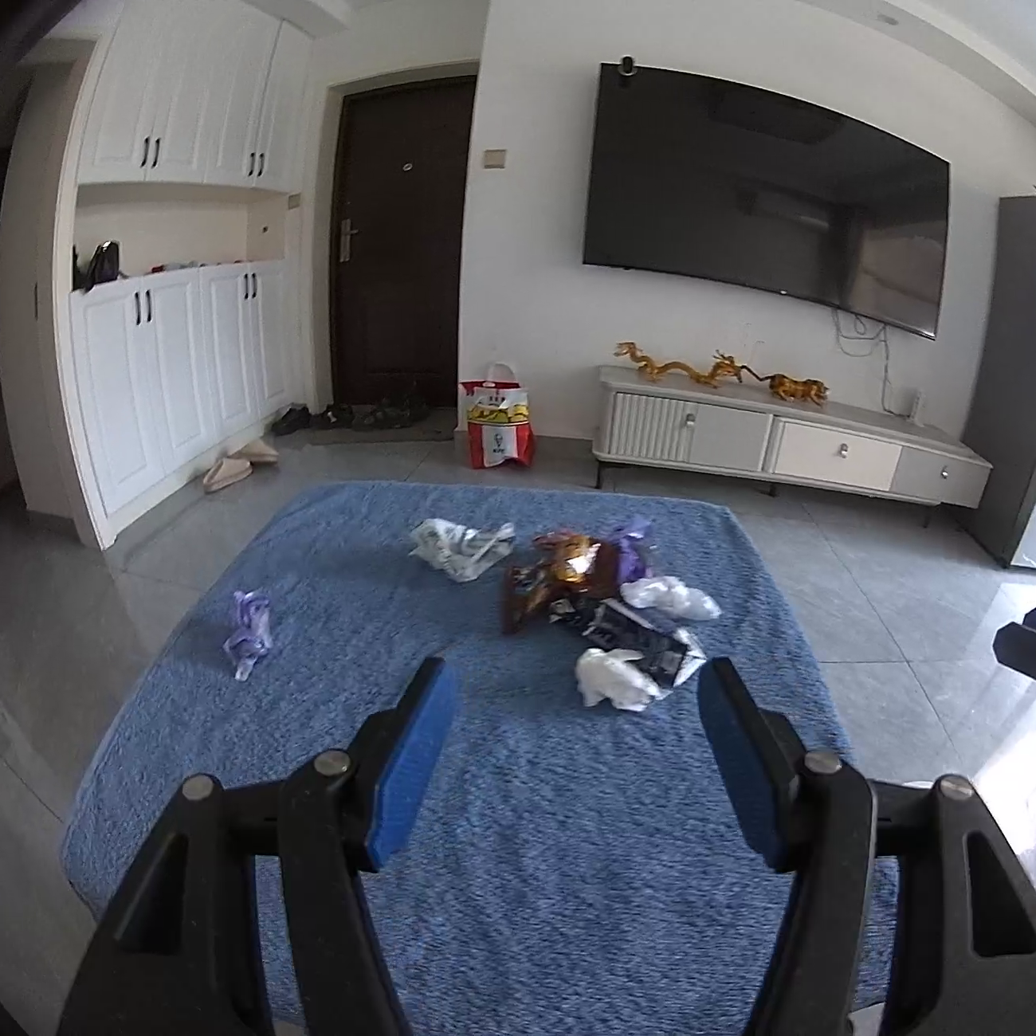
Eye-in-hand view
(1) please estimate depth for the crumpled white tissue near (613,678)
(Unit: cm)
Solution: I'd say 33.2 centimeters.
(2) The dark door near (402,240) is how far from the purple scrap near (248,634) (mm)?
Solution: Just about 2547 millimeters.
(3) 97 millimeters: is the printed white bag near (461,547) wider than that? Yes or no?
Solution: No
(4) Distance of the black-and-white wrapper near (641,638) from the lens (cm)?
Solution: Depth: 37.6 centimeters.
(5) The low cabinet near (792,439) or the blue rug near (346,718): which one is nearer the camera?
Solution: I'd say the blue rug.
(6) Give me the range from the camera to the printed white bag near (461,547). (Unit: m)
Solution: Around 0.460 meters.
